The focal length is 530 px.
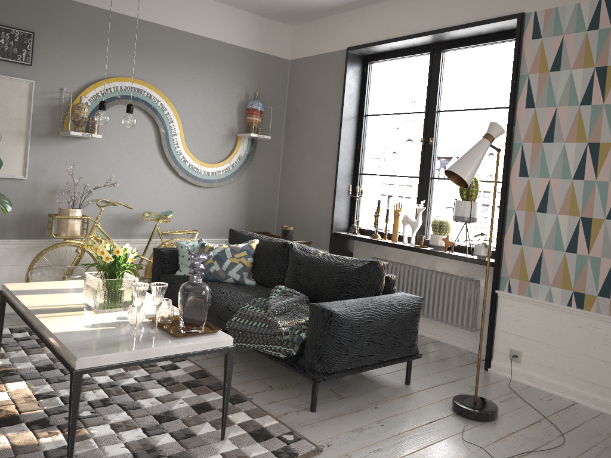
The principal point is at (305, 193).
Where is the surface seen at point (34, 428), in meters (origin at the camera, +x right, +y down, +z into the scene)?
(-1.25, 1.09, 2.44)

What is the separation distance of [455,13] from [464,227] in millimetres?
36926

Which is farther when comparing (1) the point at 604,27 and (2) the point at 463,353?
(2) the point at 463,353

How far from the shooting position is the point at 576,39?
354cm

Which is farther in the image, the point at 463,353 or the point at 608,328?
the point at 463,353

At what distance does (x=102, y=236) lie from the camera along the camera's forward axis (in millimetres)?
4558

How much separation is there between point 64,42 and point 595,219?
427 centimetres

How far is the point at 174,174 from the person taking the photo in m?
5.16

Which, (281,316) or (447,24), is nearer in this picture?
(281,316)

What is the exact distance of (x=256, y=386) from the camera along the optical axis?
10.5ft

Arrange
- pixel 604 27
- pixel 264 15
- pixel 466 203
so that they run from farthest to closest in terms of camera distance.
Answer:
pixel 264 15 → pixel 466 203 → pixel 604 27

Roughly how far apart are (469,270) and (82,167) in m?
3.43

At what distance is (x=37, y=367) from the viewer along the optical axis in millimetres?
3170

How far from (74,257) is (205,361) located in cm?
179

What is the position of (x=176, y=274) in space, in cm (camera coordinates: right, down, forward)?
(-107, 68, 438)

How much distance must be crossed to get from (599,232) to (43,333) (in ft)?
10.6

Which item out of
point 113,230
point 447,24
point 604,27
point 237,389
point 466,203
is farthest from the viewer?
point 113,230

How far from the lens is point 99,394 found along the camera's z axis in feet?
9.40

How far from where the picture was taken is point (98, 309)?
266cm

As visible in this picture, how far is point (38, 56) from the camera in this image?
14.2 feet

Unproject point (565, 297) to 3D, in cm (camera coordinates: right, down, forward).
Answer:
(173, 69, 351)

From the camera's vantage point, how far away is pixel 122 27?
15.5 feet

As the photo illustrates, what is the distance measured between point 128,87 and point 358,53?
2230 millimetres
